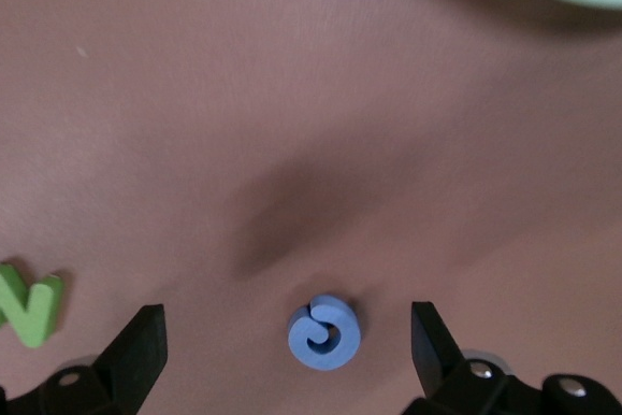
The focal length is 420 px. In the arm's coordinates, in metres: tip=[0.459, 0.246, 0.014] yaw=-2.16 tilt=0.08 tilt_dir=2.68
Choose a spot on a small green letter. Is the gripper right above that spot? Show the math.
Small green letter: pixel (4, 297)
Where the gripper would land: (290, 283)
Error right in the image: about -0.121 m
Error up in the image: about 0.000 m
Image right, in the arm's axes = (cos(yaw), sin(yaw)) = (cos(-2.16), sin(-2.16)) = (-0.556, -0.831)
Image up, in the arm's axes = (-sin(yaw), cos(yaw)) = (0.831, -0.556)
Move = error right * image right + error up * image up = -0.121 * (-0.556, -0.831) + 0.000 * (0.831, -0.556) = (0.067, 0.101) m
New position = tip + move = (0.459, 0.246) + (0.067, 0.101) = (0.526, 0.347) m
Distance to move = sqrt(0.067^2 + 0.101^2) = 0.121 m
Lined up (within 0.02 m)? 0.121 >= 0.02, so no
